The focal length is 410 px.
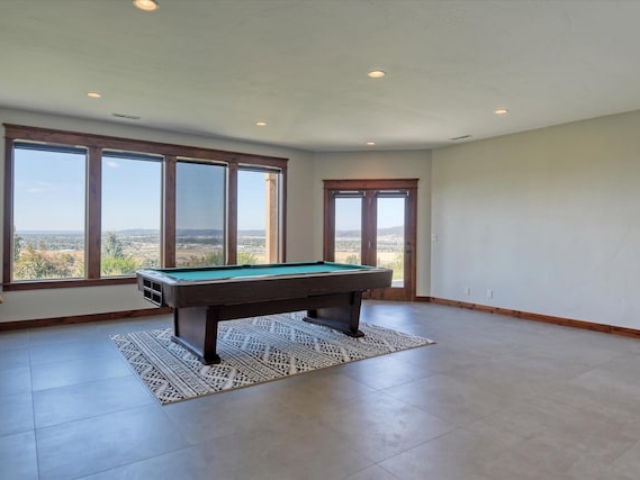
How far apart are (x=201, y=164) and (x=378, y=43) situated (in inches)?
166

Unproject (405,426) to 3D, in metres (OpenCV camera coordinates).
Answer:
(0.57, 1.24, 2.75)

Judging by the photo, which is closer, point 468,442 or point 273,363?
point 468,442

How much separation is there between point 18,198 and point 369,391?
16.7 feet

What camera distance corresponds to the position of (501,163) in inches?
262

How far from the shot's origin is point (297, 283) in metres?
4.32

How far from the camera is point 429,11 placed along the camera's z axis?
280 centimetres

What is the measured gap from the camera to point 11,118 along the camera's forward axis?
516 cm

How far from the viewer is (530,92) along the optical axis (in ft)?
14.7

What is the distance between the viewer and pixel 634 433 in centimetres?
273

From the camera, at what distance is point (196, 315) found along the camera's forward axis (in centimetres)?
422

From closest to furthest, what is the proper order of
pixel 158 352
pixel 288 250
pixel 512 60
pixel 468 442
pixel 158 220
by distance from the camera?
pixel 468 442
pixel 512 60
pixel 158 352
pixel 158 220
pixel 288 250

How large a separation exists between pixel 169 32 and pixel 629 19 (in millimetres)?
3310

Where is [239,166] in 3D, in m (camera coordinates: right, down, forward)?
(-1.41, -1.27, 7.14)

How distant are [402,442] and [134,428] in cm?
171

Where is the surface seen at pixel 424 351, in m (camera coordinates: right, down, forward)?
(1.13, 1.21, 4.49)

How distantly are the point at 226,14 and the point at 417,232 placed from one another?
5714 mm

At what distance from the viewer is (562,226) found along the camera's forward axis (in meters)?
5.93

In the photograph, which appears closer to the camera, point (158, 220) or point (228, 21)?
point (228, 21)

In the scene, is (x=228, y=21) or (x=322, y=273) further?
(x=322, y=273)

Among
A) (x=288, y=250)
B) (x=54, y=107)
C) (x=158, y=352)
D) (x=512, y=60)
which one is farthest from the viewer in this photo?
(x=288, y=250)

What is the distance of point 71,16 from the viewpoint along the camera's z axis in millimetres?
2864

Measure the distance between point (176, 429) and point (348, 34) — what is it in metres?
3.06
